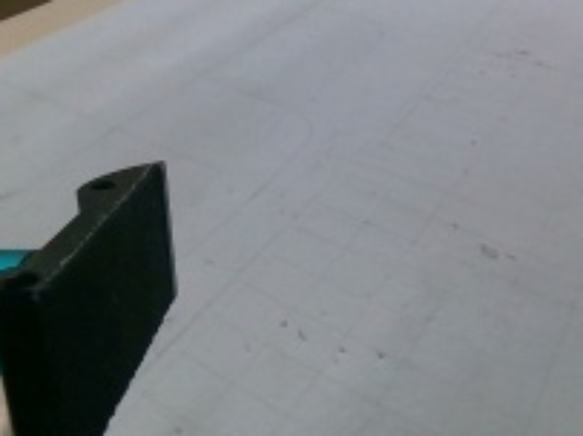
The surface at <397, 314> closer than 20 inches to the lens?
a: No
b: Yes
b
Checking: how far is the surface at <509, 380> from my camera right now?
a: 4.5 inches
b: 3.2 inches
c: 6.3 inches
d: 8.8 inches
d
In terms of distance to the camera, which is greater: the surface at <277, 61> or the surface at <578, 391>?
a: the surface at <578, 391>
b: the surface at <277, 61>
b
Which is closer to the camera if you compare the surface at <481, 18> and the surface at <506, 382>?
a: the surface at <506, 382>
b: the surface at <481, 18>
a
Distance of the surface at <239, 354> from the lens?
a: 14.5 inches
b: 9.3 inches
b
